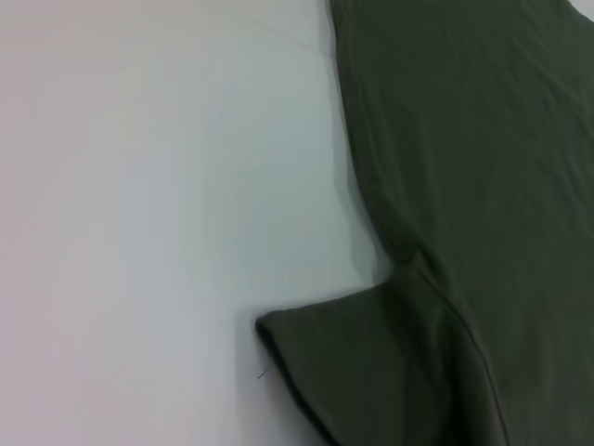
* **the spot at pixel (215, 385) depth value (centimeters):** 19.5
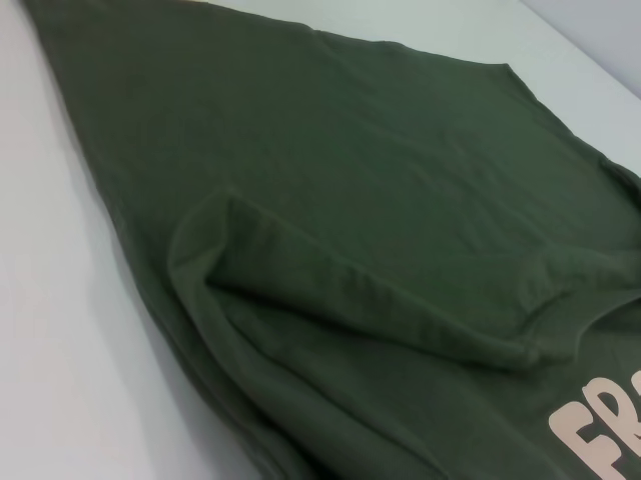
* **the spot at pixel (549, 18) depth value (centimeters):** 102.8
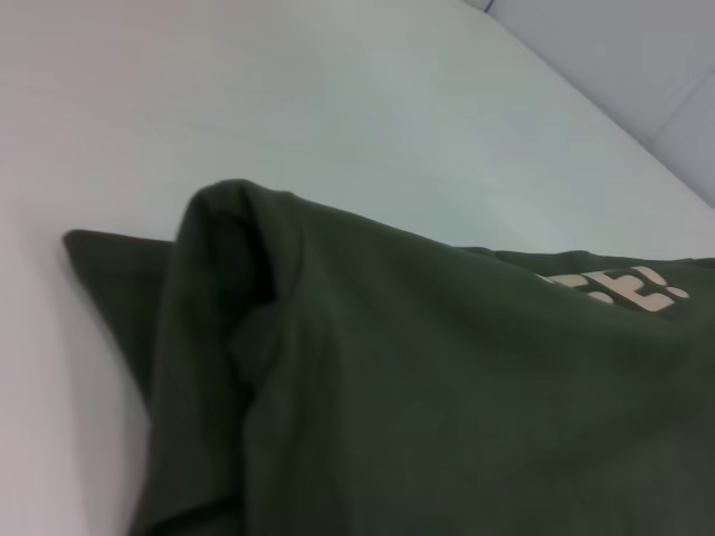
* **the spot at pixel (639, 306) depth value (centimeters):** 38.5
